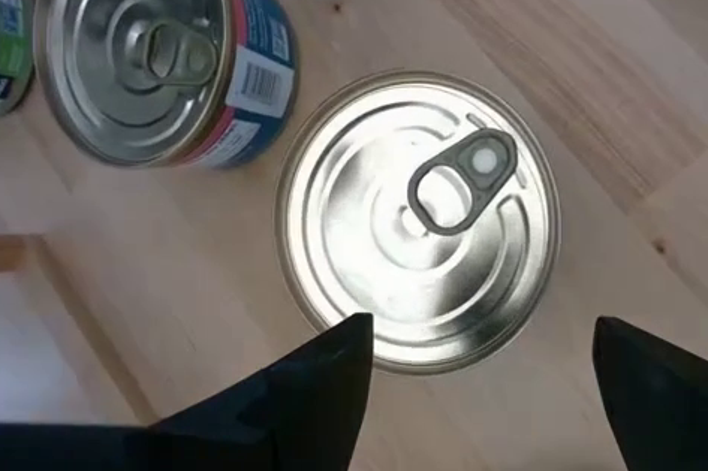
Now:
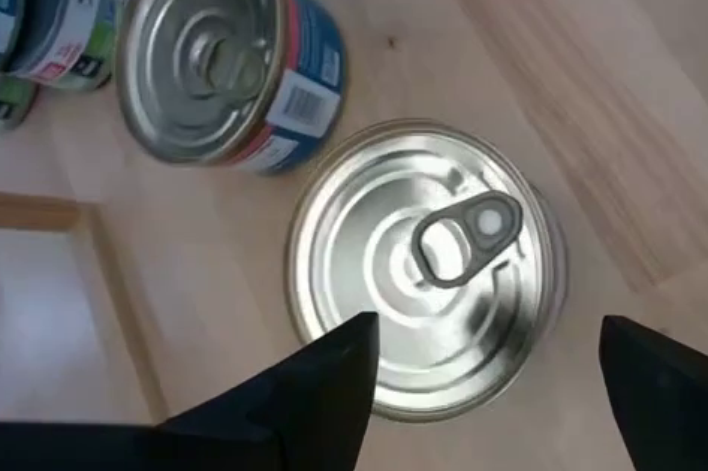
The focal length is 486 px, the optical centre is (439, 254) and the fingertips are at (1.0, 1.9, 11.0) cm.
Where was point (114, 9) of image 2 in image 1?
[16, 17]
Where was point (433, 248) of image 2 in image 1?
[430, 198]
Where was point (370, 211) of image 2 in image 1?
[359, 173]
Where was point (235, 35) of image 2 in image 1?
[173, 18]
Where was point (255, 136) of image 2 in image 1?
[216, 123]
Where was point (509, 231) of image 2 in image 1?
[506, 165]
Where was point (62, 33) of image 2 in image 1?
out of view
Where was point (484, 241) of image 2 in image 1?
[482, 180]
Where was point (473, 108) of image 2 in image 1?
[435, 60]
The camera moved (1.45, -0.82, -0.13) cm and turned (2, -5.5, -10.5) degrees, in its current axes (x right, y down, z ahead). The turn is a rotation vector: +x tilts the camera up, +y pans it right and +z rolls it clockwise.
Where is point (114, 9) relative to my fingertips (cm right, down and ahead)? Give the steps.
Same point in image 1: (16, 17)
Lens distortion: small
Without the rotation = (16, 17) rotated by (-2, 5.5, 10.5) degrees = (141, -9)
Disparity in x = 141 - 114 = 27 px
Pixels from centre = 141 - 439 = -298 px
Depth = (focal length × move right - pixels from centre × move ahead) / disparity = (486 × 1.45 - (-298) × (-0.13)) / 27 = (704.7 - 38.74) / 27 = 665.96 / 27 = 24.7 cm
Right of the camera ≈ -16.8 cm
Down from the camera ≈ -12.6 cm
From the fingertips = (right, down, depth) - fingertips = (-16.8, -12.6, 24.7) - (1.0, 1.9, 11.0) = (-17.8, -14.5, 13.7) cm
Is that point where the fingertips would close? no
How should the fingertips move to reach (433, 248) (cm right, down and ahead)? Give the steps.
Same point in image 1: (430, 198)
Lens distortion: small
Without the rotation = (430, 198) rotated by (-2, 5.5, 10.5) degrees = (485, 218)
Disparity in x = 485 - 433 = 52 px
Pixels from centre = 485 - 439 = 46 px
Depth = (focal length × move right - pixels from centre × move ahead) / disparity = (486 × 1.45 - 46 × (-0.13)) / 52 = (704.7 - (-5.98)) / 52 = 710.68 / 52 = 13.7 cm
Right of the camera = (x - centre x) × depth / focal length = (433 - 439) × 13.7 / 486 = -0.2 cm
Down from the camera = (y - centre y) × depth / focal length = (248 - 254) × 13.7 / 486 = -0.2 cm
From the fingertips = (right, down, depth) - fingertips = (-0.2, -0.2, 13.7) - (1.0, 1.9, 11.0) = (-1.2, -2.1, 2.7) cm
Is that point where the fingertips would close? no
